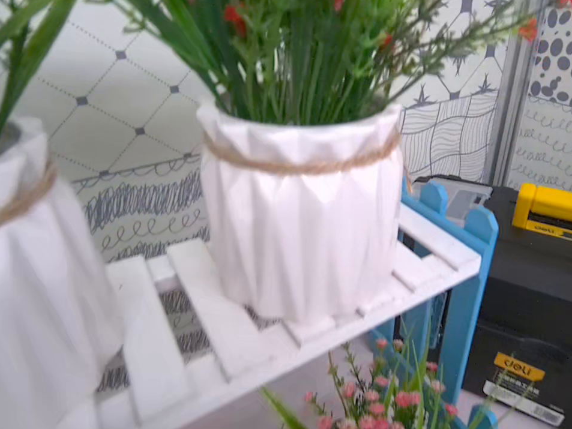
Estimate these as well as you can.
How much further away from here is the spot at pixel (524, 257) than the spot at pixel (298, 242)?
about 200 mm

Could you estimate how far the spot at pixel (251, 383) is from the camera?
about 159 mm

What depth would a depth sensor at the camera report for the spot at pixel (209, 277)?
about 208 mm

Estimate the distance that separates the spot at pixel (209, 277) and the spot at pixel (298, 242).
about 71 mm

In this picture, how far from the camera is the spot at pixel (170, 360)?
about 166 mm

